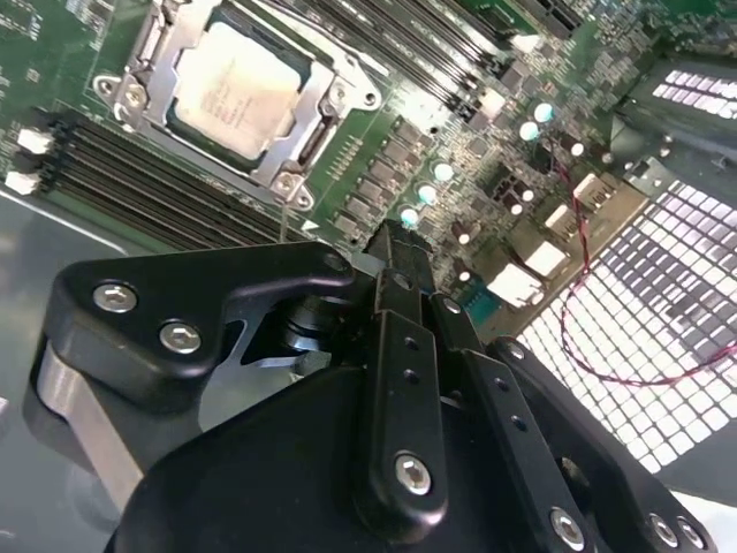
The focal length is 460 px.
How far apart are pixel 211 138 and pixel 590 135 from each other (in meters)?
0.17

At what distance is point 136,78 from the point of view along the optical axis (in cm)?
18.1

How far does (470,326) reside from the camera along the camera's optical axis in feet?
0.39

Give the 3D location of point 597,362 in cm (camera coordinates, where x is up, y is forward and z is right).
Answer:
(-3.4, 17.8, 9.0)

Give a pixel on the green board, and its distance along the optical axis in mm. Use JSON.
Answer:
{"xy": [45, 70], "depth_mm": 182}

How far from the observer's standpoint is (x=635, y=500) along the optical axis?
0.08 metres

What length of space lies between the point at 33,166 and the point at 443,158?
0.17 meters

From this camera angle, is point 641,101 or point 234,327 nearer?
point 234,327

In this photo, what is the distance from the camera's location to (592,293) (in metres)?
0.20

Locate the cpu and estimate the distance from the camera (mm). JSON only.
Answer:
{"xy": [236, 86], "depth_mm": 182}

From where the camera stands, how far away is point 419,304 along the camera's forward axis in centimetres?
11.5

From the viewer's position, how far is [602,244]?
7.93 inches

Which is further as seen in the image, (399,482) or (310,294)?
(310,294)

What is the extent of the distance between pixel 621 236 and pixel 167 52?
0.20 metres

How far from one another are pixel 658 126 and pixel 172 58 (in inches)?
7.84

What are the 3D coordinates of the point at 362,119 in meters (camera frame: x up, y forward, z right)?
(0.068, 0.200, -0.002)

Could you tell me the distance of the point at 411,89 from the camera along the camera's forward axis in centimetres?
19.5

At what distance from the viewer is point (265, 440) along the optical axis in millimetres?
65

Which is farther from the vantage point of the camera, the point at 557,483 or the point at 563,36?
the point at 563,36
